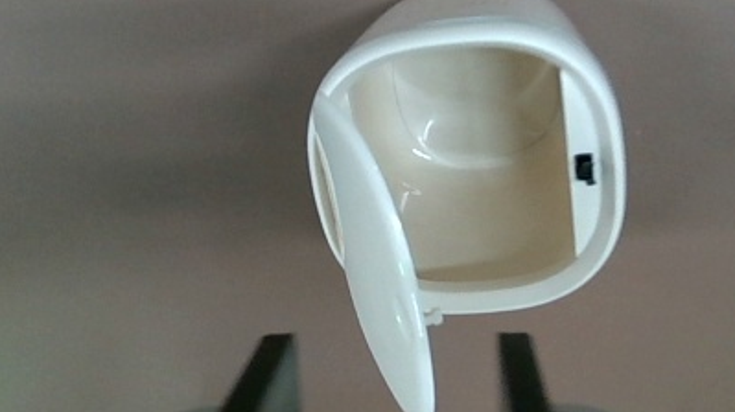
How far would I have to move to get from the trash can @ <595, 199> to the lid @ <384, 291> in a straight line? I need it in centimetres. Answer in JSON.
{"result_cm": 9.5}

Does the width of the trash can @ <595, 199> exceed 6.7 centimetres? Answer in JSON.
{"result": true}

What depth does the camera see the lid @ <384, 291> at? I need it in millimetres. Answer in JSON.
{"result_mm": 277}

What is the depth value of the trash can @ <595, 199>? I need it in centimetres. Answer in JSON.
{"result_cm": 29.7}

